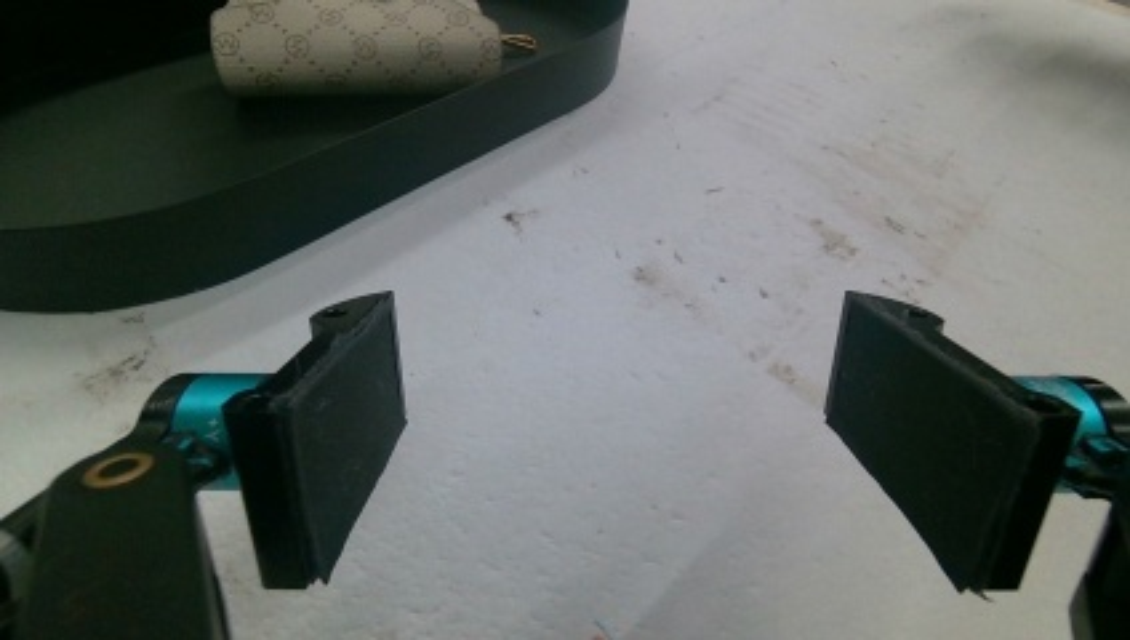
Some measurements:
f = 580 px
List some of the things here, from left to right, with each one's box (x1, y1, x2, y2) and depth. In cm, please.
dark green tray: [0, 0, 626, 312], 19.3 cm
beige patterned pouch: [211, 0, 501, 96], 21.3 cm

